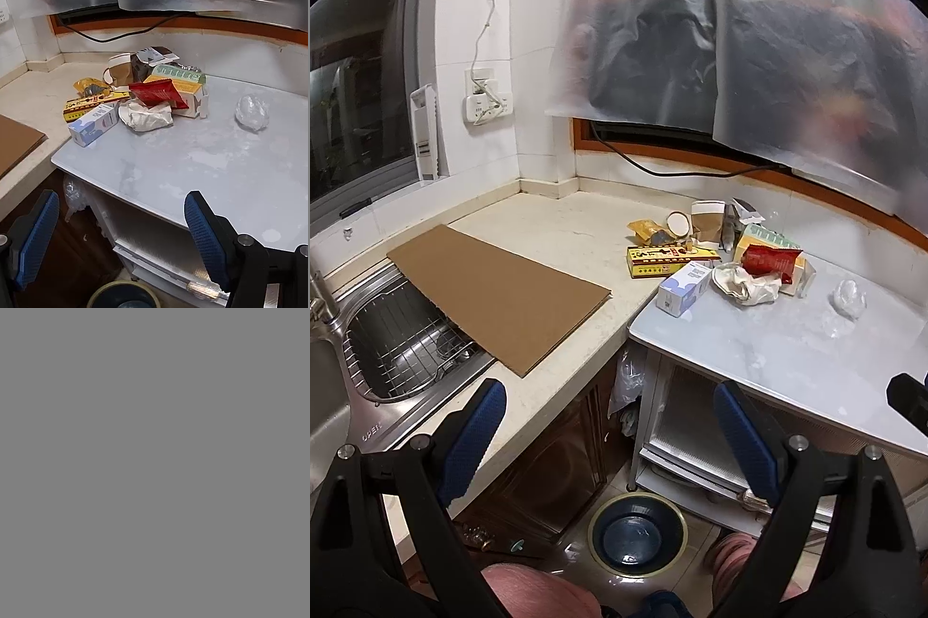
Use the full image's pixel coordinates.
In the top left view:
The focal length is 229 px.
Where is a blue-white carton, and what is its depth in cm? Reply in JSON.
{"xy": [94, 123], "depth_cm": 39.5}
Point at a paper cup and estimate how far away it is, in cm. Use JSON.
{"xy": [121, 69], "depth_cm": 46.4}
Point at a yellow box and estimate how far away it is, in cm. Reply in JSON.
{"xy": [92, 104], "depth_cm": 45.5}
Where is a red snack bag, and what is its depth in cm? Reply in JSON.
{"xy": [157, 93], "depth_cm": 36.1}
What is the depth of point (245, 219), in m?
0.233
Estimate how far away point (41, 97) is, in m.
0.615
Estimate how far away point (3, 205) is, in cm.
33.9
